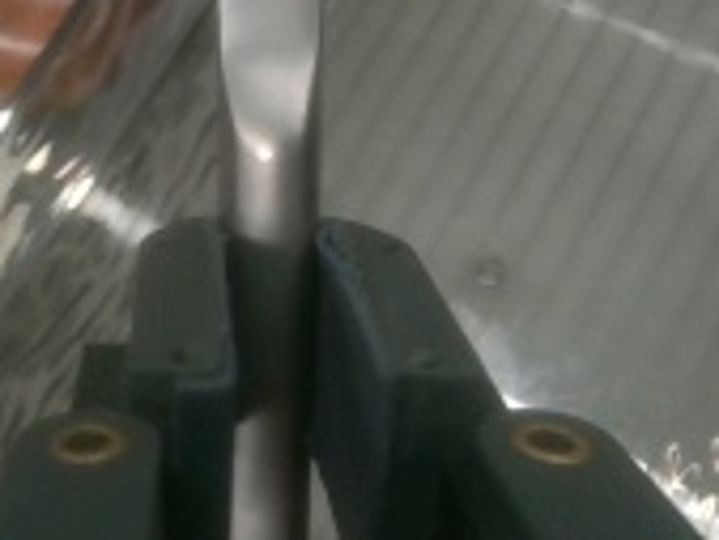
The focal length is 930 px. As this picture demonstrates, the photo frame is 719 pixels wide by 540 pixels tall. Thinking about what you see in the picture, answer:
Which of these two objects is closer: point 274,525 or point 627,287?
point 274,525

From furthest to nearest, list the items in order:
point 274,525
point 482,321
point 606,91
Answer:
point 606,91, point 482,321, point 274,525

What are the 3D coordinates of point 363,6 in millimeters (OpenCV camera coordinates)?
(1, -77, 273)

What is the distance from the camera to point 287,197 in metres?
0.085

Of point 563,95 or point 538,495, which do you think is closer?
point 538,495

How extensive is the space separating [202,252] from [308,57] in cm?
2.0

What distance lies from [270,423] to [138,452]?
0.029 metres

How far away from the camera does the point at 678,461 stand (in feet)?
0.795

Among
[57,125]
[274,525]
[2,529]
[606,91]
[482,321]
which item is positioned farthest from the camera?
[606,91]

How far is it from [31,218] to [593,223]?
0.146 m

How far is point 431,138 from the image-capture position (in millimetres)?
262

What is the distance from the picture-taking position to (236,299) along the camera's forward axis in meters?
0.088

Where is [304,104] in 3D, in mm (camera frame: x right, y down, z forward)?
(-5, -15, 85)

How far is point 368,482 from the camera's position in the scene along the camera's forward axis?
0.074 meters

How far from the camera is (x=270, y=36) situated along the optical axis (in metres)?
0.085

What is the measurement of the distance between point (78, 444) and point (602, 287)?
0.679 feet

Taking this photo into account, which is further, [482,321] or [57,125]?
[482,321]

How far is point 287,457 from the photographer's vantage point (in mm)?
91

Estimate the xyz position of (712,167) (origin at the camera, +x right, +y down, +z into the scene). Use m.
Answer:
(0.091, -0.027, 0.264)

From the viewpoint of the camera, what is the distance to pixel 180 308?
0.075 metres

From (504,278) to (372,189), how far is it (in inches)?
1.64

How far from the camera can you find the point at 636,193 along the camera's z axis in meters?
0.261
